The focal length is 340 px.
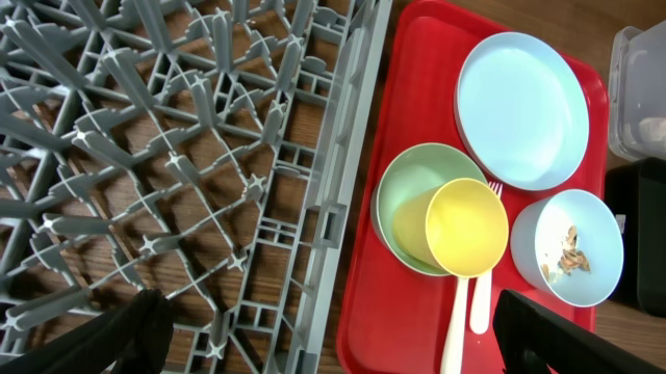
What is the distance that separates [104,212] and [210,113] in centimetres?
12.1

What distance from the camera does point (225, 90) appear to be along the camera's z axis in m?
0.299

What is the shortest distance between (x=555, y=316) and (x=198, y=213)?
0.272m

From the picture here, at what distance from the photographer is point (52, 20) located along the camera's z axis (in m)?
0.269

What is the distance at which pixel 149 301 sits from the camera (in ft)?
0.280

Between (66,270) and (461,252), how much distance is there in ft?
1.037

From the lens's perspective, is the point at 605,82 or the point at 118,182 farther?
the point at 605,82

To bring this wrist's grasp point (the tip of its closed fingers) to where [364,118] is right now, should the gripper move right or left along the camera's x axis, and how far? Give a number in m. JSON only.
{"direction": "right", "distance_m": 0.023}

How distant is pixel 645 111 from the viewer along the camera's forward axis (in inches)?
16.72

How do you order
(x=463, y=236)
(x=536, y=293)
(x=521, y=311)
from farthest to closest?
(x=536, y=293)
(x=463, y=236)
(x=521, y=311)

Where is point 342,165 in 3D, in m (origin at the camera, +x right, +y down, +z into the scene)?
(0.006, -0.016, 0.235)

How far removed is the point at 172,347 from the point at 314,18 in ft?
1.041

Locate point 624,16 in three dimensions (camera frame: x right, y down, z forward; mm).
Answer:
(417, -246, 478)

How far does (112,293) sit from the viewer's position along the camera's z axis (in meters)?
0.264

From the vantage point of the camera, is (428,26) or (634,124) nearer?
(428,26)

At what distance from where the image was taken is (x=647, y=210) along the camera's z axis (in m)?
0.414

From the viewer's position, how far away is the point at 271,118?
0.771 ft

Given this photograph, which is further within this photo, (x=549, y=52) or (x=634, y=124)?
(x=634, y=124)

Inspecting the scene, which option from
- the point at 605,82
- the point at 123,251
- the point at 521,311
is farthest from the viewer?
the point at 605,82

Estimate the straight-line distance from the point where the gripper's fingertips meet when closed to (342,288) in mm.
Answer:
230

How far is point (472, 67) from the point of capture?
384mm

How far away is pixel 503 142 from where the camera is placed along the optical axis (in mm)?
387

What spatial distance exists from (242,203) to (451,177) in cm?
20.0

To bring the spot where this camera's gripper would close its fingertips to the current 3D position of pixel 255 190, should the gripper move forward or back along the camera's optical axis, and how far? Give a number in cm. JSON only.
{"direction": "forward", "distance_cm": 18.5}

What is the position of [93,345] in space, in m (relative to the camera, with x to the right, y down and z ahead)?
(-0.048, 0.031, 0.066)

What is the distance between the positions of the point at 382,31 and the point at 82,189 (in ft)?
0.835

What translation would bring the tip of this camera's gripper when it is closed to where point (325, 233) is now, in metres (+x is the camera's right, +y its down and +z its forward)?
(-0.005, -0.002, 0.142)
